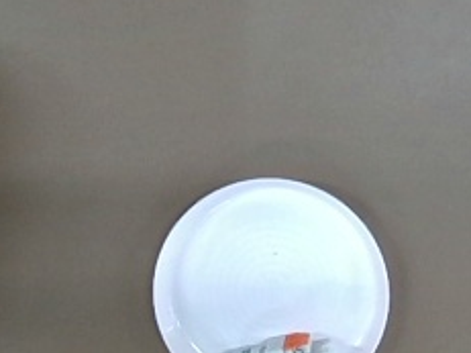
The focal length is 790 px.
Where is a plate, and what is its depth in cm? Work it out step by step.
Position in the image: (270, 260)
Edges: (153, 293), (388, 293)
Span in pixels = 388 - 153 = 235 px
Physical span ≈ 18.3 cm
Depth = focal length · physical span / span in pixels = 790 · 18.3 / 235 = 61.5 cm
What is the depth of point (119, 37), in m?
0.614
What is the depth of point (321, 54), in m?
0.609
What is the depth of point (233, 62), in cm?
61.2
